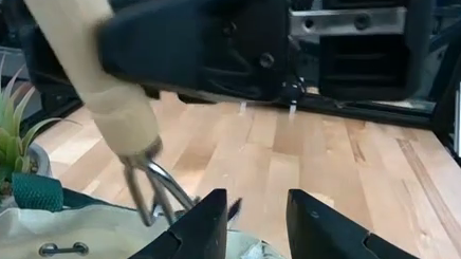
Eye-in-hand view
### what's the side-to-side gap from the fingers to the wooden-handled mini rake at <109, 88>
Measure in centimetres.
Left: 4.3 centimetres

